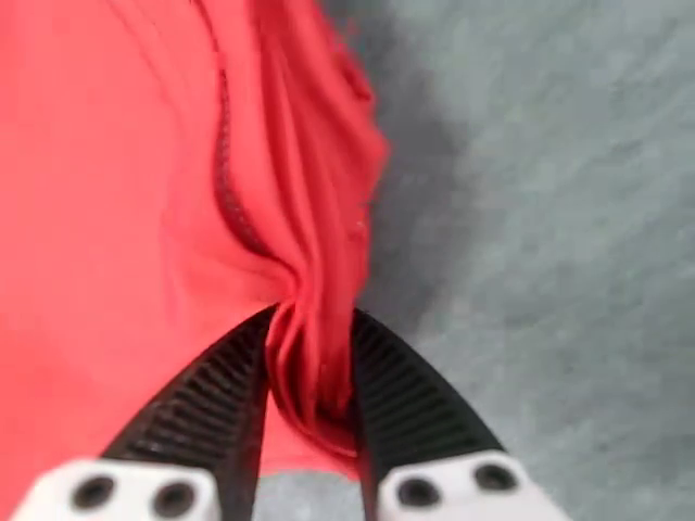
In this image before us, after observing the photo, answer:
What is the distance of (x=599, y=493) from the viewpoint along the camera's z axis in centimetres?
15.3

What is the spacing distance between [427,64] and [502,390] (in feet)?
0.31

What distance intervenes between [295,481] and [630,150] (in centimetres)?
14.2

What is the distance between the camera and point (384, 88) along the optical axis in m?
0.13

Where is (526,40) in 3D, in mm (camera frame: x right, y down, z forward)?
(46, -54, 124)

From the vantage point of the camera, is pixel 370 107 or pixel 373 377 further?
pixel 370 107

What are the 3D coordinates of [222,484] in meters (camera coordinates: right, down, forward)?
(-0.018, 0.035, 0.075)

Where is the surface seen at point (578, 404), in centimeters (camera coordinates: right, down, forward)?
(7.0, 4.4, 14.6)

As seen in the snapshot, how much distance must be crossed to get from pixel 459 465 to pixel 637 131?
100 millimetres

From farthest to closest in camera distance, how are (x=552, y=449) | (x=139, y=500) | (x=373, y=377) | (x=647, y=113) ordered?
(x=552, y=449), (x=647, y=113), (x=373, y=377), (x=139, y=500)

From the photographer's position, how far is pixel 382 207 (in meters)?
0.14

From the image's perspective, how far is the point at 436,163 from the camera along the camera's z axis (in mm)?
133

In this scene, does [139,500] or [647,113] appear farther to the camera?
[647,113]

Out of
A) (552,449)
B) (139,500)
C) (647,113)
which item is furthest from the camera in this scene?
(552,449)

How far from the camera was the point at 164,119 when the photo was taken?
13.2cm

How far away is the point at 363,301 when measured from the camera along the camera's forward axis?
0.14 meters

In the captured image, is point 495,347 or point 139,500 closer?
point 139,500

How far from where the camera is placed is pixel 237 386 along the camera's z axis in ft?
0.32

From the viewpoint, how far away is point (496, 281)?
0.14 meters

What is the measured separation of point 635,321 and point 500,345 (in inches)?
1.48

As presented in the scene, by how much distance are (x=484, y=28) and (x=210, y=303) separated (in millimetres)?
102

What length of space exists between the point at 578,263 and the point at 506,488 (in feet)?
0.27

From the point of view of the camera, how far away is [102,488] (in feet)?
0.24
